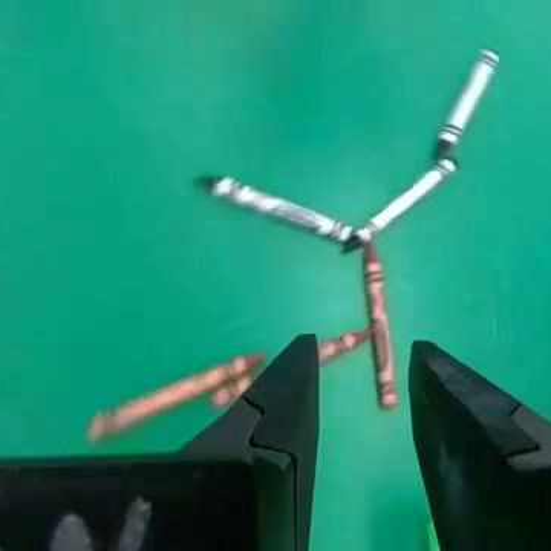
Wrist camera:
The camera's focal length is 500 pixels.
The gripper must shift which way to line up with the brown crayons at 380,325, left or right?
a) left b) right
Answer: b)
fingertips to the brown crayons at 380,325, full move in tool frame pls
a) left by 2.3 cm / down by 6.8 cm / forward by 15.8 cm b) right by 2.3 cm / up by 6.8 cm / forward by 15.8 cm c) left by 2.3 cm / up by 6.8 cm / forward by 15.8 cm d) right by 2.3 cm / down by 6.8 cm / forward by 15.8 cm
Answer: d)
